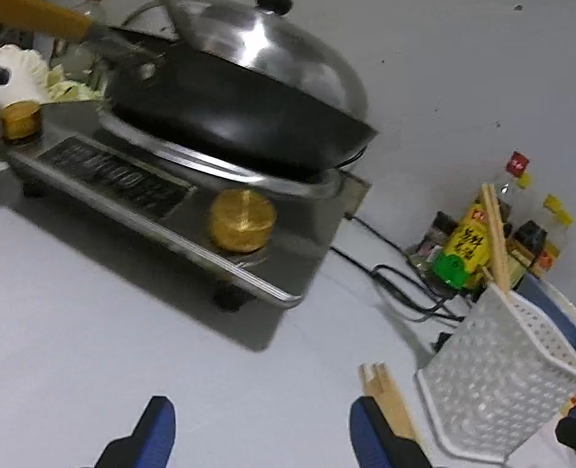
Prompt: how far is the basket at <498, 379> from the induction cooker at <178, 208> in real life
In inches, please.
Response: About 10.2 in

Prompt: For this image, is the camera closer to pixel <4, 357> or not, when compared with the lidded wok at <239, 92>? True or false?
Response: True

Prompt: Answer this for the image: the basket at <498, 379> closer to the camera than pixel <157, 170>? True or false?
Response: True

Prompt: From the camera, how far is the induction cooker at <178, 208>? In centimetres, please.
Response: About 24.9 cm

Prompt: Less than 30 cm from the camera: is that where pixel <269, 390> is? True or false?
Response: True

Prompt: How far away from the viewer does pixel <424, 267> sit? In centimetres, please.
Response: About 59.9 cm

